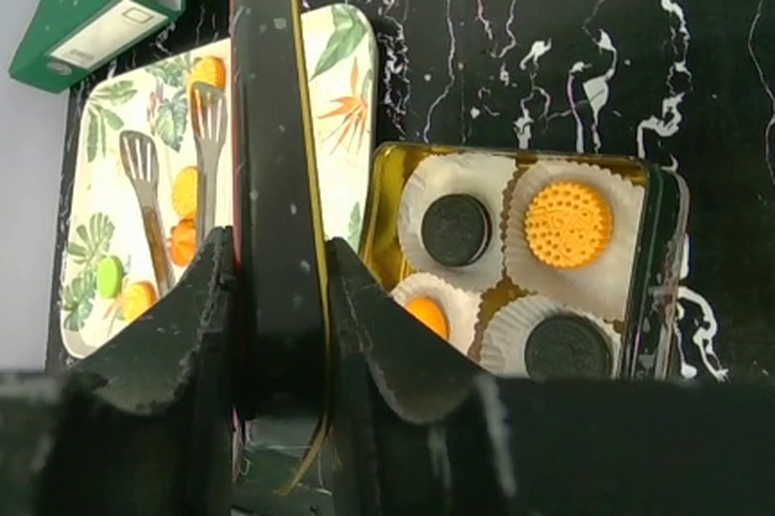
The straight-line distance between the dotted orange cookie at x=568, y=224 and the white paper cup at x=510, y=343 is 7 cm.
The dotted orange cookie at x=568, y=224 is approximately 5 cm in width.
The photo places the tin at x=673, y=244 at a depth of 34 cm.
